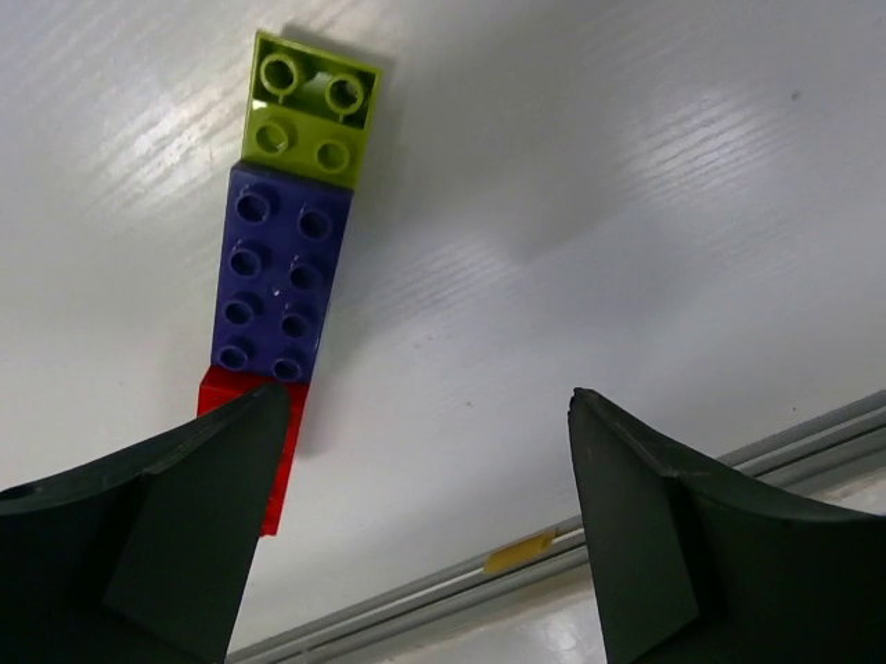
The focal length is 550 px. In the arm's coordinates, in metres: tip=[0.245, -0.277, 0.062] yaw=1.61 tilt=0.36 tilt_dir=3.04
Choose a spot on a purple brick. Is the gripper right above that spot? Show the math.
Purple brick: at (284, 220)
Where the gripper would land: (419, 312)
Error right in the picture ≈ -0.036 m
Error up in the picture ≈ 0.042 m
Picture right, in the arm's axes = (cos(yaw), sin(yaw)) = (cos(1.61), sin(1.61)) = (-0.039, 0.999)
Picture up, in the arm's axes = (-sin(yaw), cos(yaw)) = (-0.999, -0.039)
Move = error right × picture right + error up × picture up = -0.036 × (-0.039, 0.999) + 0.042 × (-0.999, -0.039) = (-0.041, -0.038) m
Target = tip + move = (0.245, -0.277) + (-0.041, -0.038) = (0.204, -0.315) m
Length of the move = √((-0.041)² + (-0.038)²) = 0.056 m
Lined up (within 0.02 m)? 0.056 ≥ 0.02, so no
